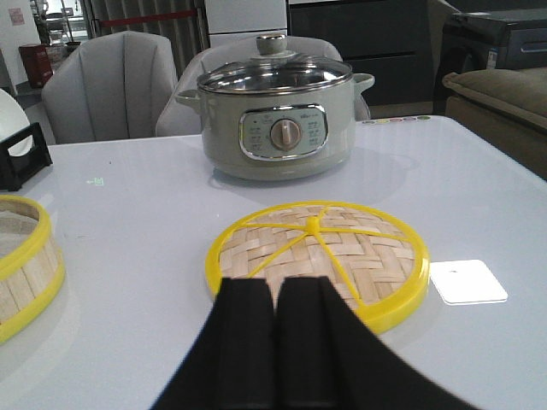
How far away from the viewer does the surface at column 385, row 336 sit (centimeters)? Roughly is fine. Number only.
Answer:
35
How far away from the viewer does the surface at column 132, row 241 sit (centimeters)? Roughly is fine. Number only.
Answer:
51
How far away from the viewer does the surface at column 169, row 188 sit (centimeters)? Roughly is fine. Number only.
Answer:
65
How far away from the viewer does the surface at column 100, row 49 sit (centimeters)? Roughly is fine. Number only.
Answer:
153
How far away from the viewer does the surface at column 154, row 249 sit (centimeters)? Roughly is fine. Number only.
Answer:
49
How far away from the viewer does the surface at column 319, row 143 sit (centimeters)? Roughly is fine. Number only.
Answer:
58
